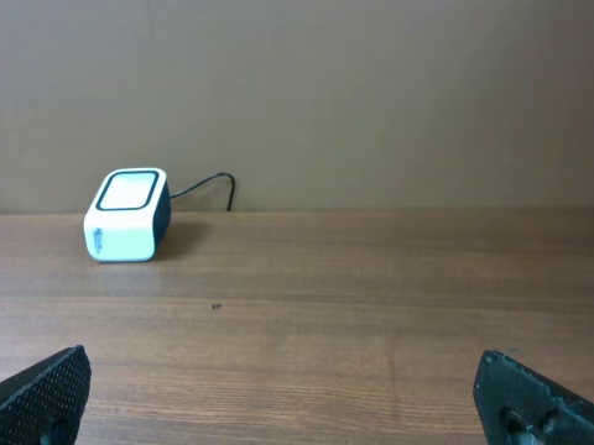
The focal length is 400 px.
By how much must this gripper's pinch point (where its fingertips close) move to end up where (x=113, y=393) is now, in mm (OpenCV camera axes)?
(-146, 105, 224)

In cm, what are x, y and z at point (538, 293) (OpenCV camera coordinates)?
(25.4, 7.5, 42.9)

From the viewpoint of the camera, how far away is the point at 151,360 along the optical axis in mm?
352

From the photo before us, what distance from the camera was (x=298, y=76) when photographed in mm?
550

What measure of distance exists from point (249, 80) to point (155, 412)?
429mm

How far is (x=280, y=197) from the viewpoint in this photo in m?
0.64

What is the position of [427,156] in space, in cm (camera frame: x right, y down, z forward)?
(19.0, -9.7, 59.4)

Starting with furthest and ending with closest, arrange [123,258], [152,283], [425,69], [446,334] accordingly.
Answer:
[425,69]
[123,258]
[152,283]
[446,334]

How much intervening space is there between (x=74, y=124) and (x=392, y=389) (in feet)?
1.88

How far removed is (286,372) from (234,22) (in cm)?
43.8

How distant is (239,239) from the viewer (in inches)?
21.92

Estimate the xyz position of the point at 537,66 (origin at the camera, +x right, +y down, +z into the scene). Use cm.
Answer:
(31.4, -20.5, 53.2)

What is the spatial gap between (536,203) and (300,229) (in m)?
0.36

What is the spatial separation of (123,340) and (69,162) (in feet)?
1.25

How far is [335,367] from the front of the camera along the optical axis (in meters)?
0.34

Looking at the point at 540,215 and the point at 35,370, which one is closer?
the point at 35,370

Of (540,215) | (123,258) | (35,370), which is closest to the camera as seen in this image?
(35,370)

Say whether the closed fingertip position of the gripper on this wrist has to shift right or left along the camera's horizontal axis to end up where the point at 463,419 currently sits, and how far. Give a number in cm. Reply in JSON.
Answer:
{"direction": "right", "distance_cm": 12.4}

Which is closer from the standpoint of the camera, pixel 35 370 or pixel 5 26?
pixel 35 370

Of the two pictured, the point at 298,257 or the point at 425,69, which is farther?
the point at 425,69

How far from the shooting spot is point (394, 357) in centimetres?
35.1

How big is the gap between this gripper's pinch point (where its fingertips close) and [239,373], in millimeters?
264

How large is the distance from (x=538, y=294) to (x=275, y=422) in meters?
0.31

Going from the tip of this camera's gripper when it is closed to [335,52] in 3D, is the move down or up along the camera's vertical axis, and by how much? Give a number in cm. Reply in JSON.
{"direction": "up", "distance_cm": 26.1}

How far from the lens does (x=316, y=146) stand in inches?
23.43

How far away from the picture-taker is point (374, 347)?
1.188ft

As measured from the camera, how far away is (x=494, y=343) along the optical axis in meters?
0.36
